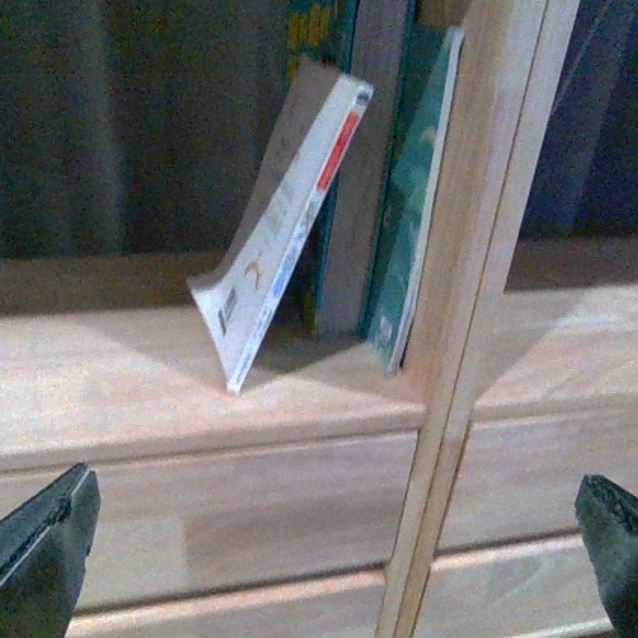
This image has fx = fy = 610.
The sideways correction needed to align the end effector with the teal book at 411,206 is 76 mm right.
The sideways correction needed to align the end effector with the paperback at 283,238 is 7 mm left.
Measured from the camera, the teal book at 411,206 is 390 mm away.
Ignoring sideways offset, the paperback at 283,238 is ahead of the fingertips along the gripper's pointing direction by 292 mm.
